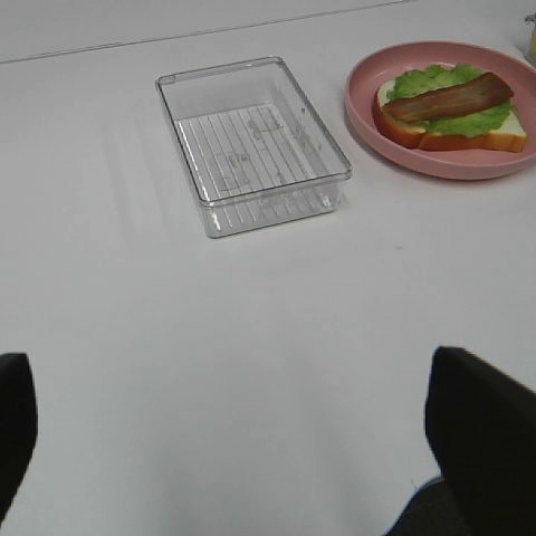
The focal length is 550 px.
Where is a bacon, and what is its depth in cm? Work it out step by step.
Position in the image: (457, 101)
Edge pixels: (395, 118), (506, 84)
Span in pixels = sqrt((506 - 395)^2 + (118 - 84)^2) = 116 px
Physical span: about 11.8 cm
Depth = focal length * physical span / span in pixels = 550 * 11.8 / 116 = 55.9 cm
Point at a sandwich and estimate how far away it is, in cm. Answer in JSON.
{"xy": [434, 108], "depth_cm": 53.6}
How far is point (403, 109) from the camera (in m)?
0.540
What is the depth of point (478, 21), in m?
0.714
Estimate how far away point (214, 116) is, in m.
0.588
